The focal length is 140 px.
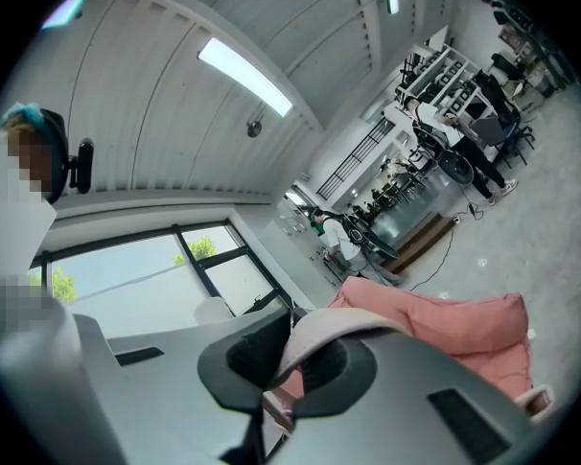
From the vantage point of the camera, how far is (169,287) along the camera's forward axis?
4.326ft

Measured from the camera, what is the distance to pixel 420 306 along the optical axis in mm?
411

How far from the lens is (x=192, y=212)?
189.8 cm

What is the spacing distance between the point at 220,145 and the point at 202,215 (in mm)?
1076

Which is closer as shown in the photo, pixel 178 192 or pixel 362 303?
pixel 362 303

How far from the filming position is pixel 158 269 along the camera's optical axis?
1355mm

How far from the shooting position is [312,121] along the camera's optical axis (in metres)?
2.322

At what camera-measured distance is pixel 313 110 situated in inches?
87.00

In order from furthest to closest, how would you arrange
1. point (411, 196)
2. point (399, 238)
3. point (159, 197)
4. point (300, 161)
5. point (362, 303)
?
point (411, 196)
point (300, 161)
point (399, 238)
point (159, 197)
point (362, 303)

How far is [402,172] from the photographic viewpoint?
141.68 inches

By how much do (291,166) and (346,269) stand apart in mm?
2417

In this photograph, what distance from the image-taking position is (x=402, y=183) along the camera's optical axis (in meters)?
3.567

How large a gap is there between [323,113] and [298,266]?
113.94 inches

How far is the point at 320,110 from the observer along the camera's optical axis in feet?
7.542

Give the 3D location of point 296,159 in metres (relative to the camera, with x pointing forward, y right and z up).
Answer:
(2.978, 0.132, 1.578)

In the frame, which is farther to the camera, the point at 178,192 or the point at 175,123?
the point at 178,192

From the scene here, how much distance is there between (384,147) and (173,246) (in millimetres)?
6085

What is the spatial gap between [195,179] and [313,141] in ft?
7.684

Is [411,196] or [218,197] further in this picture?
[411,196]

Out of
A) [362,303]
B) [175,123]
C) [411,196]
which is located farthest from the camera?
[411,196]

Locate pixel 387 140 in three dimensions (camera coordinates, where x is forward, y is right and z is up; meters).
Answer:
(3.894, 3.222, 3.113)

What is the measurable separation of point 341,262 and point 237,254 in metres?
1.791

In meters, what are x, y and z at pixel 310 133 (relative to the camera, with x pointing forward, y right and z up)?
(2.698, 0.400, 2.050)
